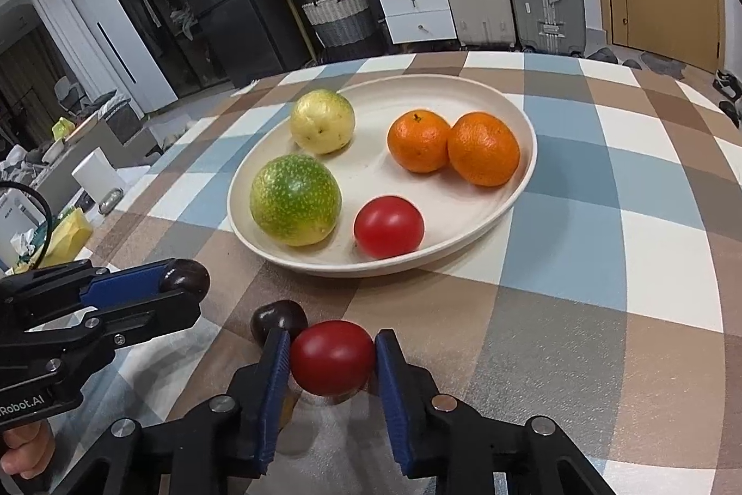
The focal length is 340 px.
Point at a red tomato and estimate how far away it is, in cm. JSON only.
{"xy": [335, 353], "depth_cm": 10.9}
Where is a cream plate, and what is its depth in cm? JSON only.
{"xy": [458, 210], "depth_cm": 16.7}
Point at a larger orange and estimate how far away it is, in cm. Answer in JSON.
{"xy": [483, 146], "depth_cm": 14.8}
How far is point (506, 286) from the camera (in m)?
0.133
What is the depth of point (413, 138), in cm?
17.4
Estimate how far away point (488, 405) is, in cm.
10.5
